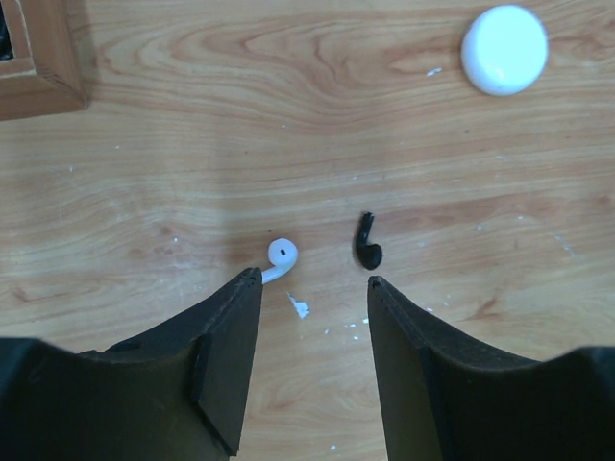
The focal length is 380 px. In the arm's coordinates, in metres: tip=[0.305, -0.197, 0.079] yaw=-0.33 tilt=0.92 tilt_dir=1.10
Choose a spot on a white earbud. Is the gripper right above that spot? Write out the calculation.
White earbud: at (282, 250)
Where the gripper would land: (293, 269)
Error right in the picture ≈ -0.006 m
Error up in the picture ≈ 0.011 m
Picture right, in the arm's axes = (cos(yaw), sin(yaw)) = (cos(-0.33), sin(-0.33)) = (0.946, -0.324)
Picture up, in the arm's axes = (-sin(yaw), cos(yaw)) = (0.324, 0.946)
Move = error right · picture right + error up · picture up = -0.006 · (0.946, -0.324) + 0.011 · (0.324, 0.946) = (-0.002, 0.012) m
New position = tip + move = (0.305, -0.197) + (-0.002, 0.012) = (0.303, -0.185) m
Length of the move = √((-0.002)² + 0.012²) = 0.012 m
Lined up (within 0.02 m)? 0.012 < 0.02, so yes
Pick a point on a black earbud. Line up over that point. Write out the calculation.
Black earbud: at (368, 252)
Where the gripper would land: (293, 269)
Error right in the picture ≈ 0.041 m
Error up in the picture ≈ 0.011 m
Picture right, in the arm's axes = (cos(yaw), sin(yaw)) = (cos(-0.33), sin(-0.33)) = (0.946, -0.324)
Picture up, in the arm's axes = (-sin(yaw), cos(yaw)) = (0.324, 0.946)
Move = error right · picture right + error up · picture up = 0.041 · (0.946, -0.324) + 0.011 · (0.324, 0.946) = (0.042, -0.003) m
New position = tip + move = (0.305, -0.197) + (0.042, -0.003) = (0.347, -0.200) m
Length of the move = √(0.042² + (-0.003)²) = 0.042 m
Already lined up (within 0.02 m)? 0.042 ≥ 0.02, so no
